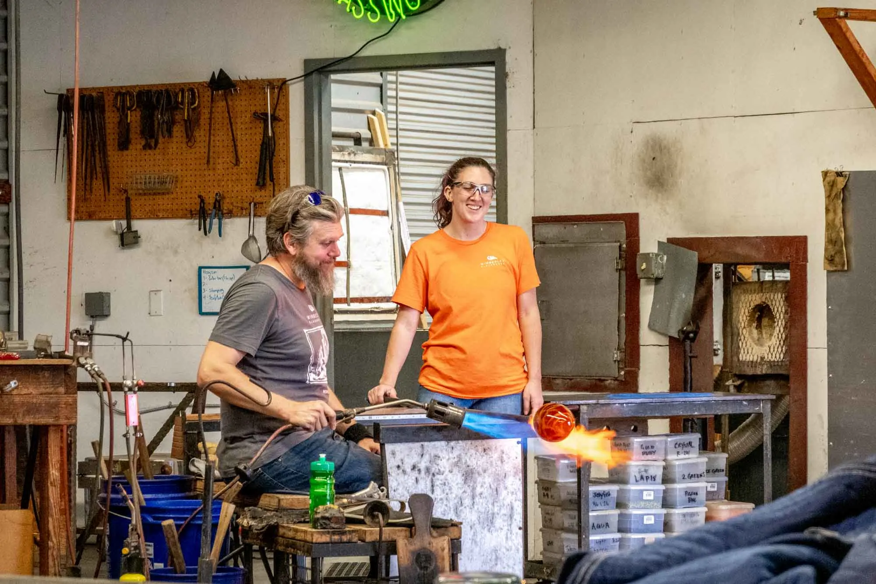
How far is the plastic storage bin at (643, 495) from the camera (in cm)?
903.9
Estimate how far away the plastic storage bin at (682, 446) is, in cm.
932.0
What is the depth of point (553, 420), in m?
7.695
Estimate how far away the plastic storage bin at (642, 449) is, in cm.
914.1
